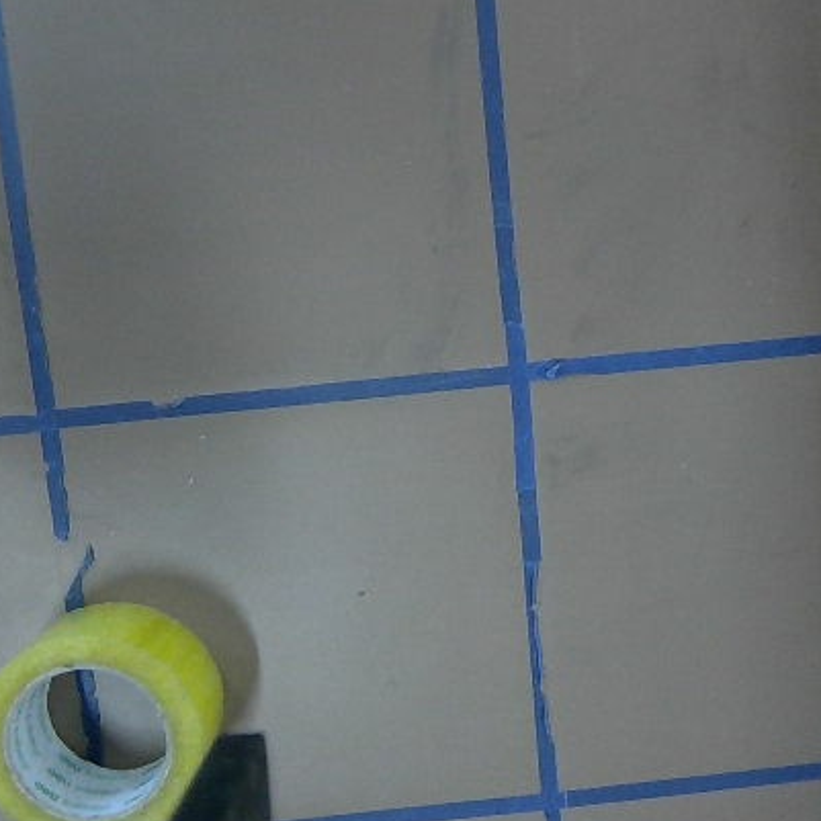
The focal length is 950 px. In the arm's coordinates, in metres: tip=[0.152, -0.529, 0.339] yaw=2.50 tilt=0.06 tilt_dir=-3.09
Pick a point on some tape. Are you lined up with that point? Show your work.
Tape: at (74, 803)
Going straight down, the gripper lands at: (480, 474)
Gap right in the image ≈ -0.210 m
Gap up in the image ≈ -0.159 m
Image right, in the arm's axes = (cos(yaw), sin(yaw)) = (cos(2.50), sin(2.50)) = (-0.801, 0.598)
Image up, in the arm's axes = (-sin(yaw), cos(yaw)) = (-0.598, -0.801)
Move = gap right × image right + gap up × image up = -0.210 × (-0.801, 0.598) + (-0.159) × (-0.598, -0.801) = (0.263, 0.002) m
Goal = tip + move = (0.152, -0.529) + (0.263, 0.002) = (0.415, -0.527) m
Distance to move = √(0.263² + 0.002²) = 0.263 m
Lined up (within 0.02 m)? 0.263 ≥ 0.02, so no
